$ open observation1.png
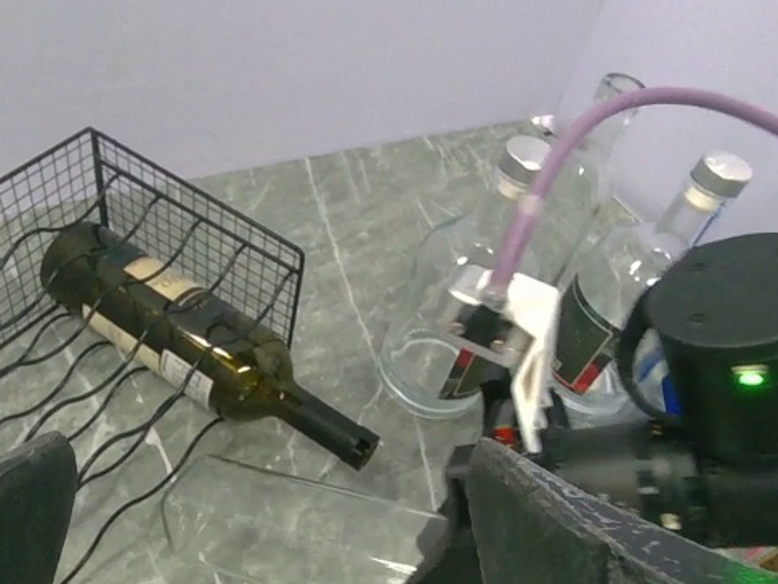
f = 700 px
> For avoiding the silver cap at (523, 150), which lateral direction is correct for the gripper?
left
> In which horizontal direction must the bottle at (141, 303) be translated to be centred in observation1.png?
right
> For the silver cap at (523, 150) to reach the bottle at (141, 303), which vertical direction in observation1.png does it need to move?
down
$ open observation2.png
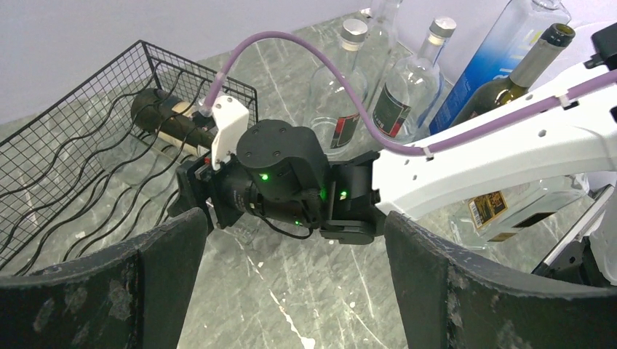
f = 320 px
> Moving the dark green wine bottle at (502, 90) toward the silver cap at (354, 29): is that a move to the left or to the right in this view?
left
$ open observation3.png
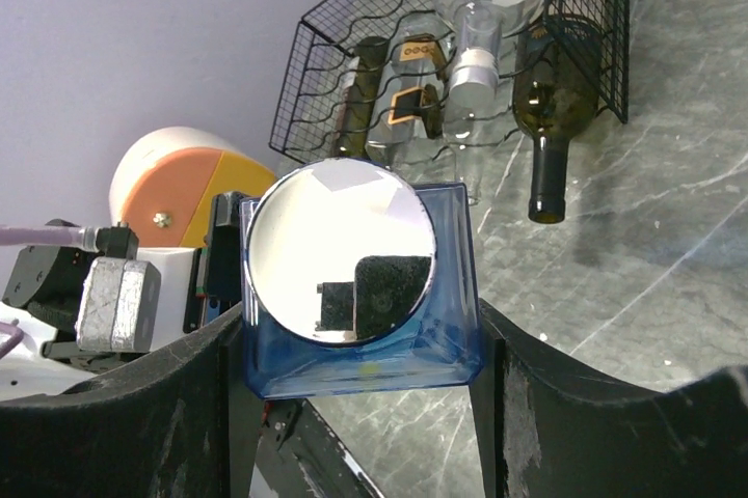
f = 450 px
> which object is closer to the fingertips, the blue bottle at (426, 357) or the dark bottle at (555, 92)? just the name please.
the blue bottle
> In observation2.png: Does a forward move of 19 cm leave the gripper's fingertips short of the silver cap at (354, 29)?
yes
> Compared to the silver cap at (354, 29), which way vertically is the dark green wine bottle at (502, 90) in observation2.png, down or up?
down
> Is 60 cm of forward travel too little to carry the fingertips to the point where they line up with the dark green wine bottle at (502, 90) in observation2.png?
no
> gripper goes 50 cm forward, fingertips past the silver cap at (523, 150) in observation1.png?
yes
